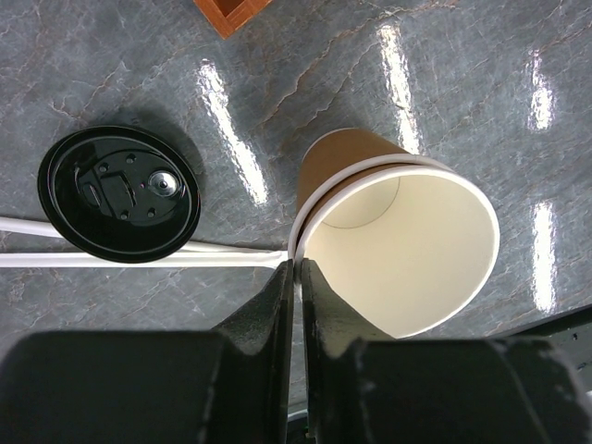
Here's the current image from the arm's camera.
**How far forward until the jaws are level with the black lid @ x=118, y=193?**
7.9 cm

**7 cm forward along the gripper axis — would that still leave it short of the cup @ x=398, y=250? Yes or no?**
no

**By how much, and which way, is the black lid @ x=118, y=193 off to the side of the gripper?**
left by 11.4 cm

